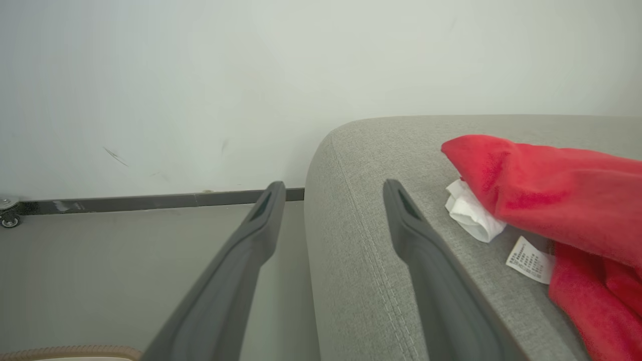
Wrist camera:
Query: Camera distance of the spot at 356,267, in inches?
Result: about 9 inches
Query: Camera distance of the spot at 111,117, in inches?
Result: about 22 inches
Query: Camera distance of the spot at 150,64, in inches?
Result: about 20 inches
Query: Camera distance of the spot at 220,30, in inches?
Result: about 19 inches
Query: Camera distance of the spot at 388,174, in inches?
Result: about 11 inches
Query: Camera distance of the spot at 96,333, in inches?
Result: about 18 inches
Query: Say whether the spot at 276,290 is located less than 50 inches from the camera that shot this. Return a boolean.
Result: true
